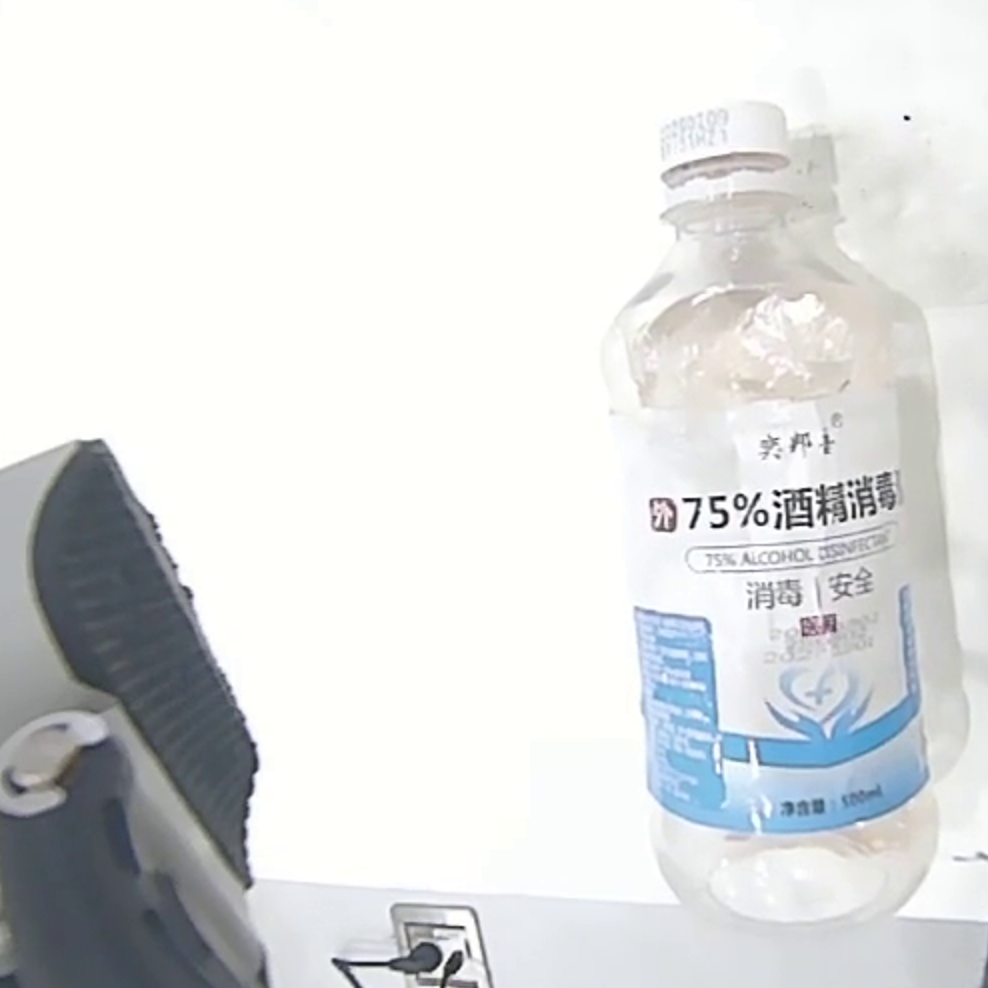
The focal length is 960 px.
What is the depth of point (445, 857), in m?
0.309
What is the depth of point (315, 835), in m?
0.327
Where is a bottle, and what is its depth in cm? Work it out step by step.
Pixel: (769, 381)
Opposite edges: (741, 102), (824, 922)
Size in pixels = √((824 − 741)² + (922 − 102)²) = 824 px
True size ≈ 17.4 cm
Distance = focal length × true size ÷ size in pixels = 960 × 17.4 ÷ 824 = 20.3 cm
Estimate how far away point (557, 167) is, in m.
0.261
